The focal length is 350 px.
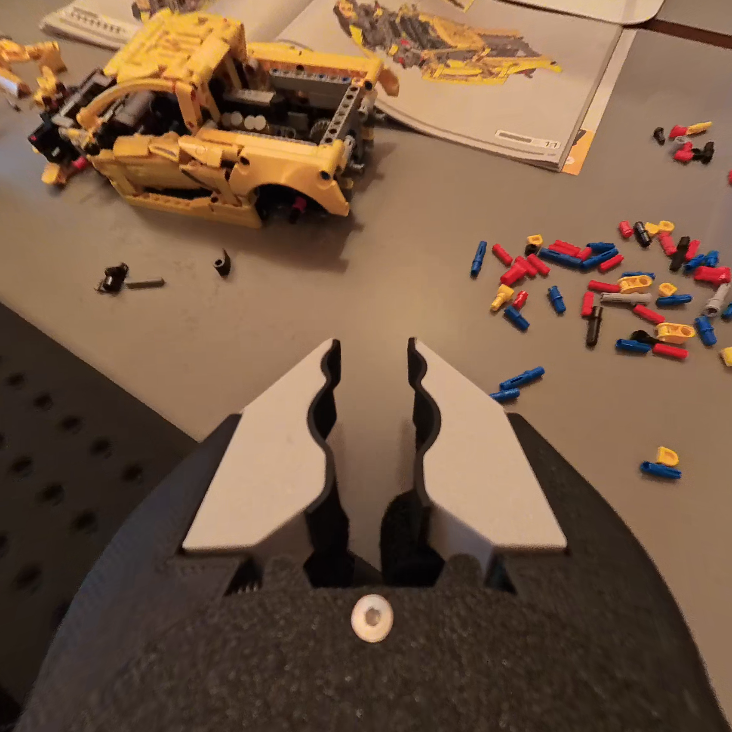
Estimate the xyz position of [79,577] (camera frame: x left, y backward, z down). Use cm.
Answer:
(11.0, -13.6, 8.3)

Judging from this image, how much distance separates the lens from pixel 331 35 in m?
0.274

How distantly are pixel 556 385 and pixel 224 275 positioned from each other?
8.11 inches

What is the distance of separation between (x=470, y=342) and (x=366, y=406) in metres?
0.069

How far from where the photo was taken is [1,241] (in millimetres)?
252

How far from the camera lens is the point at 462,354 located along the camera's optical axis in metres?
0.190

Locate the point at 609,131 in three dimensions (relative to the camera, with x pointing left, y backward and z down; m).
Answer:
(-0.179, -0.253, -0.170)

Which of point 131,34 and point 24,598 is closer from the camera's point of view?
point 24,598

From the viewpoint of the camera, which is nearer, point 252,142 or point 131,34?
point 252,142

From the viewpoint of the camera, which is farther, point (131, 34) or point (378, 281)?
point (131, 34)

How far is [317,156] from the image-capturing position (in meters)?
0.193

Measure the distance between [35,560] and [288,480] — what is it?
0.462 feet

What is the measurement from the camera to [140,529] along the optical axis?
0.066 meters

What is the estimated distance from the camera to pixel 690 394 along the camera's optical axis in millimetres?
170

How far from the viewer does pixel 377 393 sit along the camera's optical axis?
184 millimetres

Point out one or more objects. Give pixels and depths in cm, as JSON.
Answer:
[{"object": "car", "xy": [216, 123], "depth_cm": 22.5}]

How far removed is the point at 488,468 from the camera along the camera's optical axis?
0.249 ft

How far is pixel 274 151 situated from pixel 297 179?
0.020 meters
